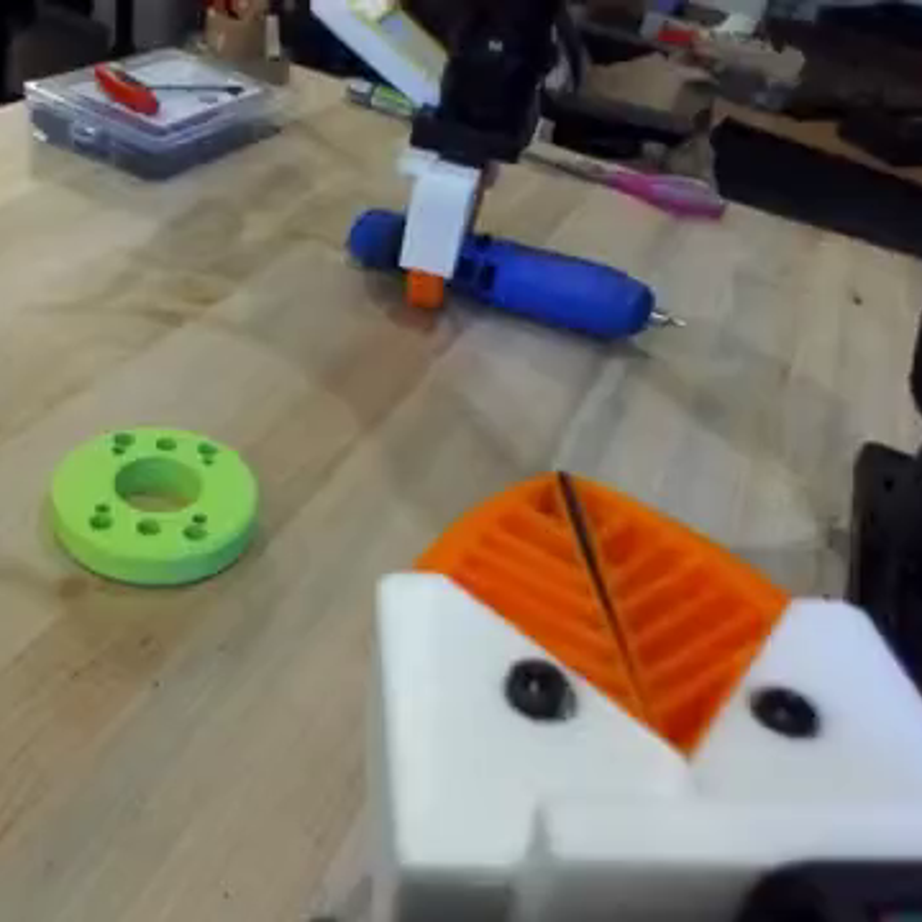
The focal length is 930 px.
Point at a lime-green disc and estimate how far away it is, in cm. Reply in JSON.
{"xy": [149, 485], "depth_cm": 41.5}
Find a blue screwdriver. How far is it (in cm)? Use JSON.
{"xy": [559, 290], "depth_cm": 59.2}
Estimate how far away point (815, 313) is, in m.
0.711
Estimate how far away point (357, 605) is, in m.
0.393
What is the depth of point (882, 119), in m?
1.615
